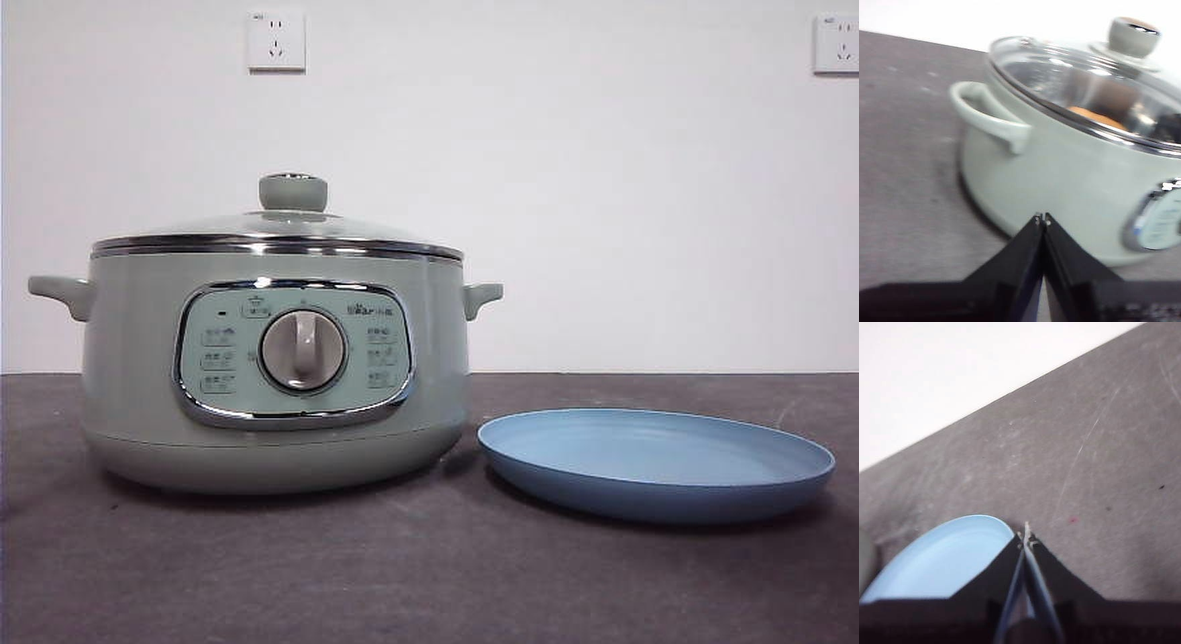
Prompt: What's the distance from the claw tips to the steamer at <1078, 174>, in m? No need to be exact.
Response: The steamer at <1078, 174> is 0.09m away.

